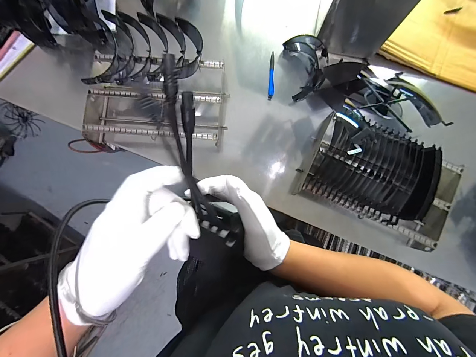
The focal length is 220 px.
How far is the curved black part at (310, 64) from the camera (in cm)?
55.0
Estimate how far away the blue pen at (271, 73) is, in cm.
56.6
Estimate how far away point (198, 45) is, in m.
0.485
